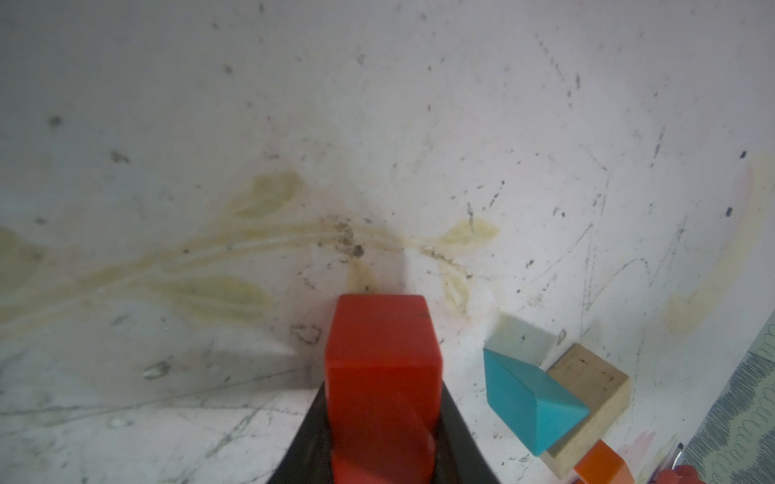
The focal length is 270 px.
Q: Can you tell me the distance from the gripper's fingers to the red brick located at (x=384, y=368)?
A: 3.5 centimeters
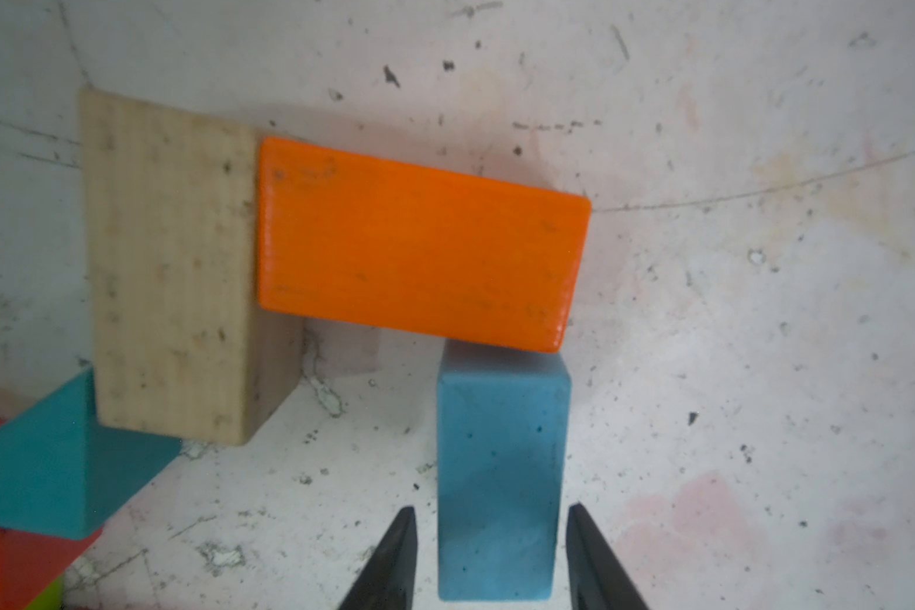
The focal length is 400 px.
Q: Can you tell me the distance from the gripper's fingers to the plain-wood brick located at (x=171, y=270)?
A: 8.5 centimeters
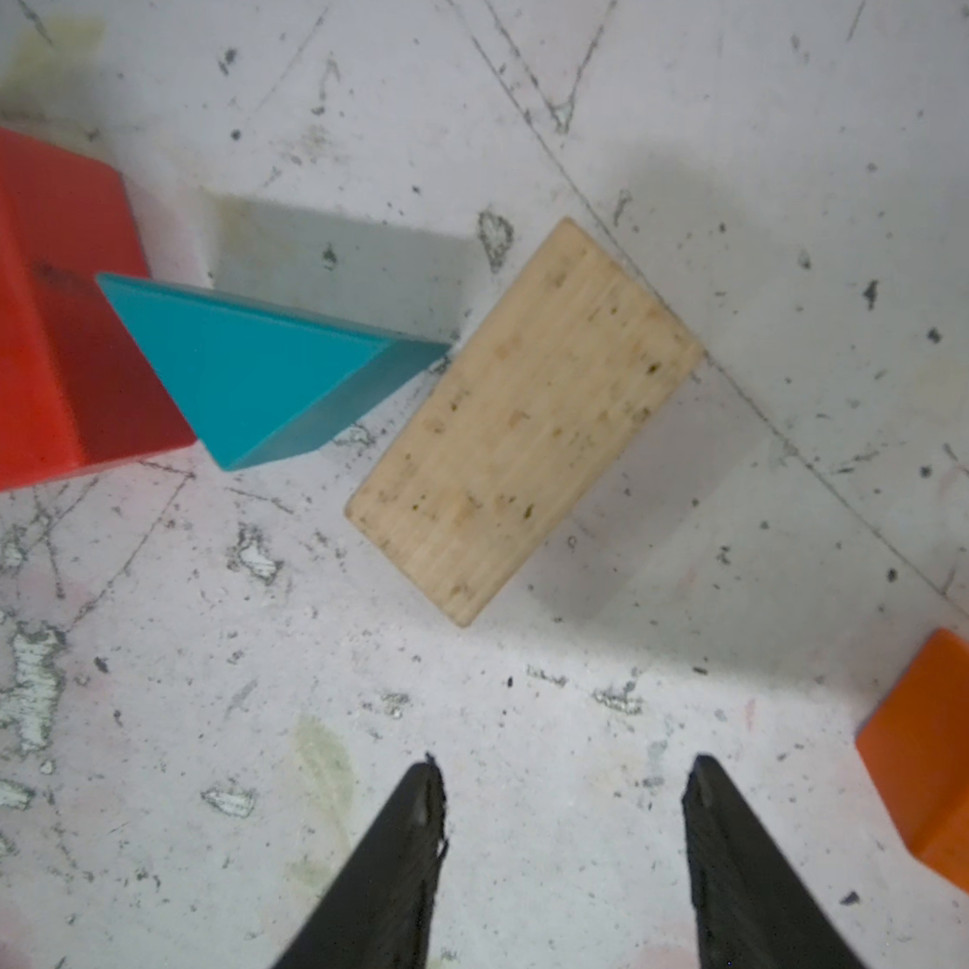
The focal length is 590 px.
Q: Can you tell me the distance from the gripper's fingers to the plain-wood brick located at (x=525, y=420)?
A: 5.7 centimeters
